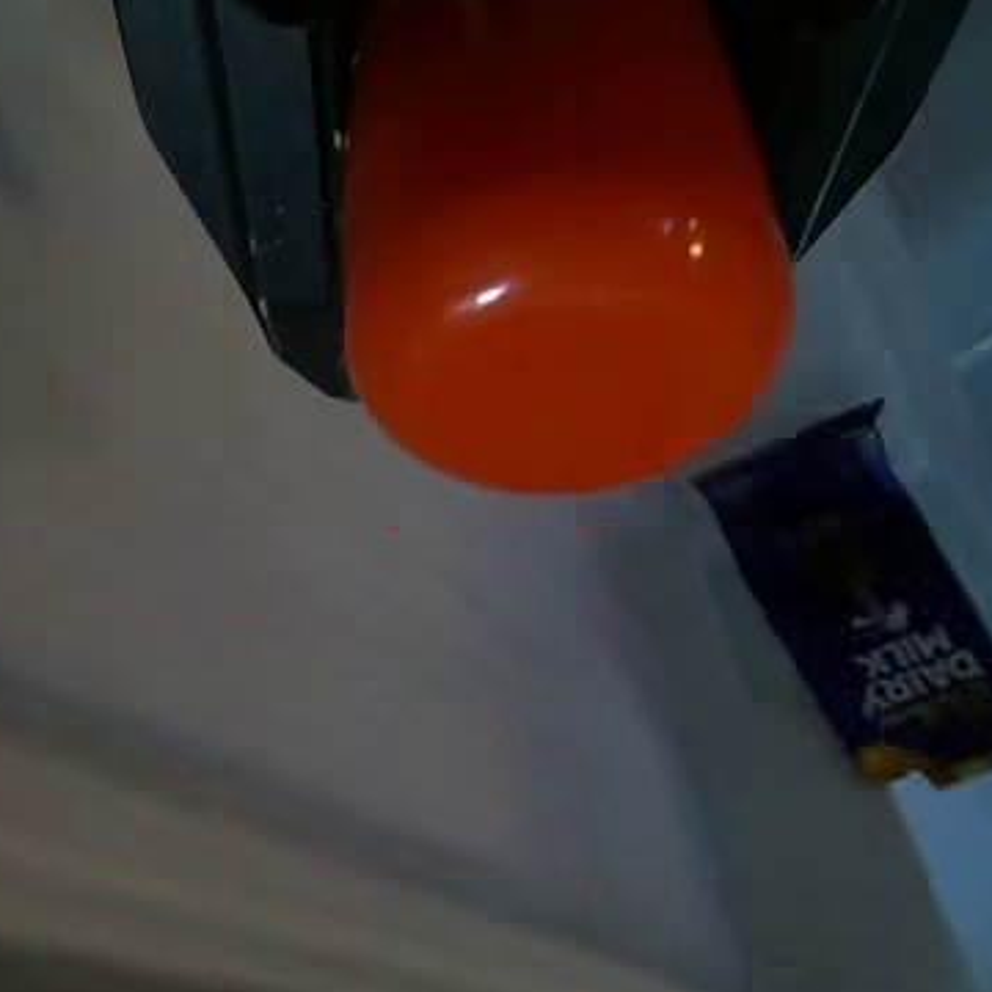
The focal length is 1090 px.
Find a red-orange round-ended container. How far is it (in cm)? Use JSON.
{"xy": [569, 268], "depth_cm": 6.2}
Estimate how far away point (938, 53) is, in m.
0.073
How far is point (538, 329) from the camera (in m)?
0.064
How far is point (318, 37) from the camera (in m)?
0.068
